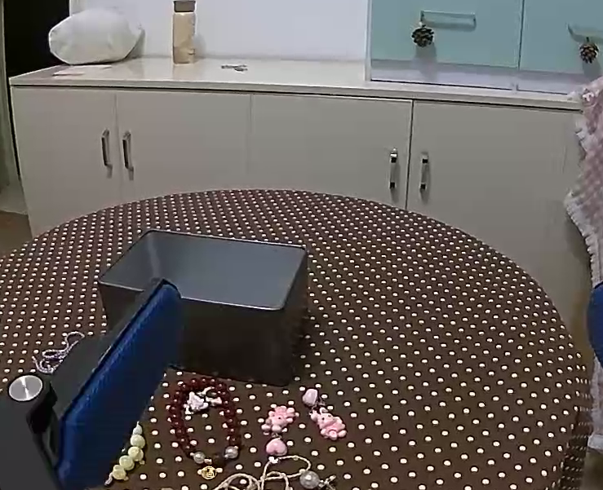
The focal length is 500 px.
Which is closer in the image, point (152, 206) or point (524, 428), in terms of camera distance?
point (524, 428)

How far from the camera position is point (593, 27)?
0.975 metres

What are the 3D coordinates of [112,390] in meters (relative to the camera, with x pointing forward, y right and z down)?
(0.088, -0.036, 0.028)

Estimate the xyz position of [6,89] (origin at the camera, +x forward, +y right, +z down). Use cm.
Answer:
(227.2, -160.4, -72.2)

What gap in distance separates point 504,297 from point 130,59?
1498 millimetres

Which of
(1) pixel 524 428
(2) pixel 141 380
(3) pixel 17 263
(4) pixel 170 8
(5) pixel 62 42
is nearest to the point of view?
(2) pixel 141 380

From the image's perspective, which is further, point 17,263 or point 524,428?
point 17,263

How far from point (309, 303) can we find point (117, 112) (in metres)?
0.981

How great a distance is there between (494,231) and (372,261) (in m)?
0.755

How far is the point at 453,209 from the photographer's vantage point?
1.154 metres

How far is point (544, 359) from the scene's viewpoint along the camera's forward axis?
0.350 meters

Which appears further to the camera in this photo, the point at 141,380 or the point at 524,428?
the point at 524,428

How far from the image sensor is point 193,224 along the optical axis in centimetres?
59.3

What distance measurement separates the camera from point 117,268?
0.367 m

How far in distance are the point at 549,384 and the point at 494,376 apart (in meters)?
0.041

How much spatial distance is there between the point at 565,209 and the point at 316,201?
2.477 feet

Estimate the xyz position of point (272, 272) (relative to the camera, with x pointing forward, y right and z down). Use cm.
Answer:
(36.5, -2.1, 2.0)

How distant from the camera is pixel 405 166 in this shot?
1130mm

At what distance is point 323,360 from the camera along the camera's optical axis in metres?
0.378

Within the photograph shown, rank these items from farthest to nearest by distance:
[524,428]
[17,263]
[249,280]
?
[17,263], [249,280], [524,428]

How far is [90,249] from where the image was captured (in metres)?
0.528

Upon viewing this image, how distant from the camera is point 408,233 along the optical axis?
1.867 feet

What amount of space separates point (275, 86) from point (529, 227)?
0.696 m
